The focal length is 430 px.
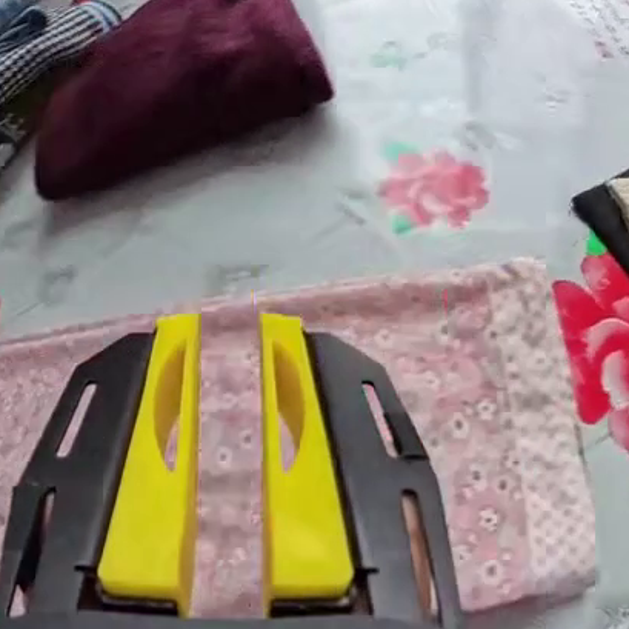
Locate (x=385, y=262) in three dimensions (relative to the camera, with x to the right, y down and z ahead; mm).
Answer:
(51, -37, 311)

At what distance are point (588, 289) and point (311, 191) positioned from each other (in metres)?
0.222

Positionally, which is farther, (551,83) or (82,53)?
(82,53)

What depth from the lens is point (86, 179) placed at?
37.1 centimetres

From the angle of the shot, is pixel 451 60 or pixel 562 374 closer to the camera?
pixel 562 374

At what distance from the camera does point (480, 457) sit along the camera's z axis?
0.249 m

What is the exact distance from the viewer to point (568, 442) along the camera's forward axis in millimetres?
242

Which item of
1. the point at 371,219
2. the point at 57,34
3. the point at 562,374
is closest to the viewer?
the point at 562,374

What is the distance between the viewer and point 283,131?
14.97 inches

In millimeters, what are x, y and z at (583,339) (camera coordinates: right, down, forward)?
(181, 14, 265)

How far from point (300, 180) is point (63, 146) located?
9.44 inches

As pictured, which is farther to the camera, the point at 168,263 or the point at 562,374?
the point at 168,263

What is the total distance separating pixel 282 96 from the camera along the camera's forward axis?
0.346 m

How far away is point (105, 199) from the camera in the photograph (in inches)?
15.59

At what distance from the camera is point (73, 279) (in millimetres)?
365

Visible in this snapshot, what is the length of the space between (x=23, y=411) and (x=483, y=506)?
370mm

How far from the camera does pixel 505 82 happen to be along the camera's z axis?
1.184 feet

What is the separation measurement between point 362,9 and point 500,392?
17.22 inches

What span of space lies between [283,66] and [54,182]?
9.75 inches

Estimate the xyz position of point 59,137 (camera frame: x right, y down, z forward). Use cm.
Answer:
(-24.9, -18.5, 36.3)

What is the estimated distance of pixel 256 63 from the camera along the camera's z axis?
0.329 meters

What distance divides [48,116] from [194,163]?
182 millimetres

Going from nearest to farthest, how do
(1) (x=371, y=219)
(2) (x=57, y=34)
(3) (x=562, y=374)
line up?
(3) (x=562, y=374) < (1) (x=371, y=219) < (2) (x=57, y=34)
